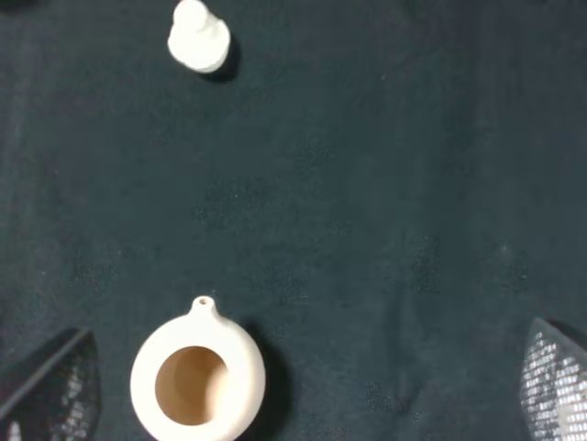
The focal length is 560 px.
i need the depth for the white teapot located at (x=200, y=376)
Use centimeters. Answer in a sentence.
The camera is separated from the white teapot located at (x=200, y=376) by 39.4 cm.

